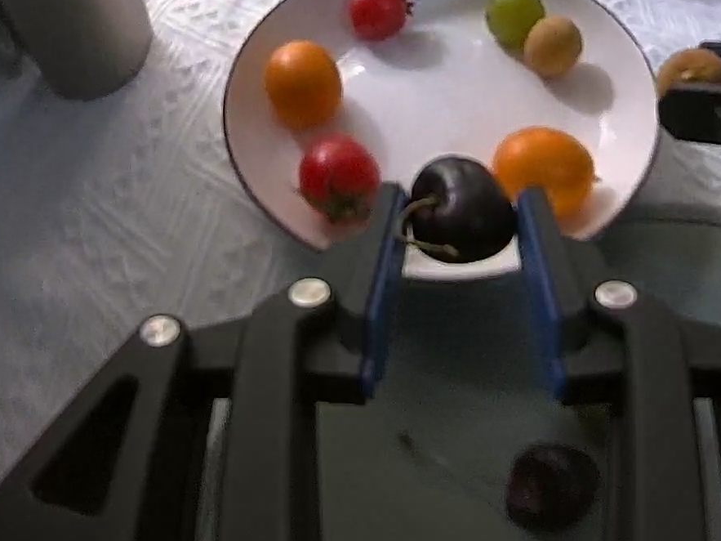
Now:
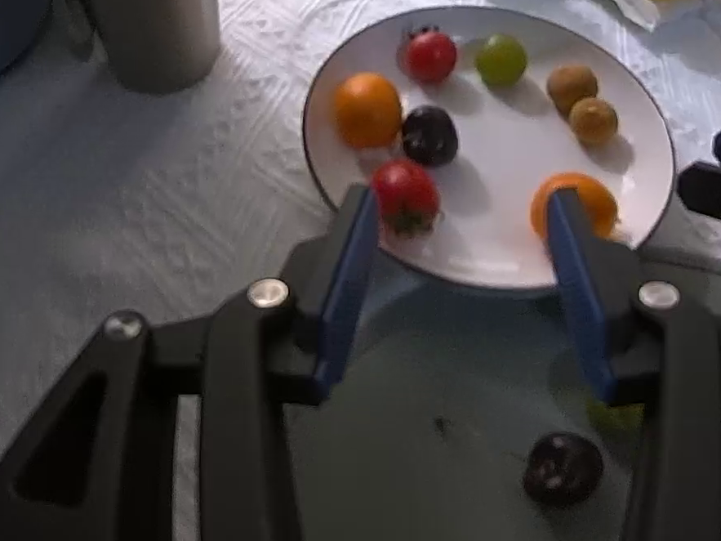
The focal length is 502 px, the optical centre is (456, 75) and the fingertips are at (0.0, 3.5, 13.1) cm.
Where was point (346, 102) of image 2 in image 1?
[274, 75]
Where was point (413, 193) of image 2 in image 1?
[343, 172]
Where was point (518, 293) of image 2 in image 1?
[478, 279]
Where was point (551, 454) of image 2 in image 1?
[533, 470]
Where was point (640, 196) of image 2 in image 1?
[622, 148]
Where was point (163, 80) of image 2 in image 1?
[96, 83]
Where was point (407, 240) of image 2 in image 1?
[342, 229]
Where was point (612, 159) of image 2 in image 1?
[588, 104]
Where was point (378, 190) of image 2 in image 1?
[306, 172]
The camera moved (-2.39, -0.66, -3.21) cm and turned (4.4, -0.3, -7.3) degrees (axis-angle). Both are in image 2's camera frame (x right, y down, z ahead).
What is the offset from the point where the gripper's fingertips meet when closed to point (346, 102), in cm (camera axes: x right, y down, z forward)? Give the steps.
Same point in image 1: (274, 75)
Lens distortion: too large to triangulate
Depth by eye ≈ 22.3 cm
Right of the camera = (x − centre x) × depth ÷ focal length = (346 − 456) × 22.3 ÷ 502 = -4.9 cm
Down from the camera = (y − centre y) × depth ÷ focal length = (102 − 75) × 22.3 ÷ 502 = 1.2 cm
From the fingertips = (right, down, depth) − fingertips = (-4.9, 1.2, 22.3) − (0.0, 3.5, 13.1) = (-4.9, -2.3, 9.2) cm
Between the fingers? no
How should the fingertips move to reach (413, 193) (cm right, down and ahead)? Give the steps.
Same point in image 1: (343, 172)
Lens distortion: small
Corrected for the turn = (343, 172) rotated by (-4.4, 0.3, 7.3) degrees = (330, 197)
Parallax in x = 330 − 413 = -83 px
Pixels from centre = 330 − 456 = -126 px
Depth = (focal length × move right − pixels from centre × move ahead) ÷ parallax = (502 × (-2.39) − (-126) × (-3.21)) ÷ (-83) = (-1199.78 − 404.46) ÷ (-83) = -1604.24 ÷ (-83) = 19.3 cm
Right of the camera = (x − centre x) × depth ÷ focal length = (413 − 456) × 19.3 ÷ 502 = -1.7 cm
Down from the camera = (y − centre y) × depth ÷ focal length = (193 − 75) × 19.3 ÷ 502 = 4.5 cm
From the fingertips = (right, down, depth) − fingertips = (-1.7, 4.5, 19.3) − (0.0, 3.5, 13.1) = (-1.7, 1.0, 6.2) cm
Between the fingers? no
